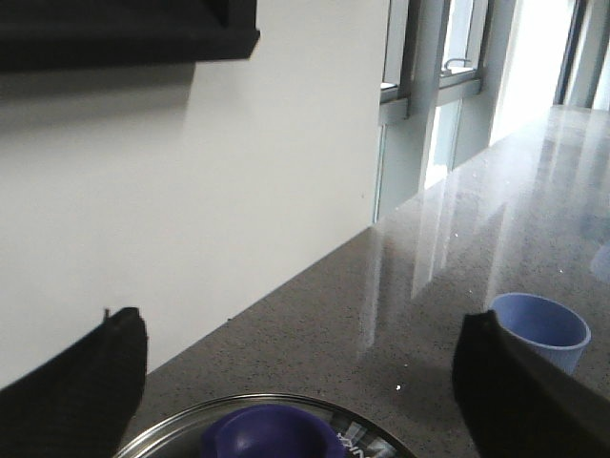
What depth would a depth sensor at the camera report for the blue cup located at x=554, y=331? Depth: 439 mm.
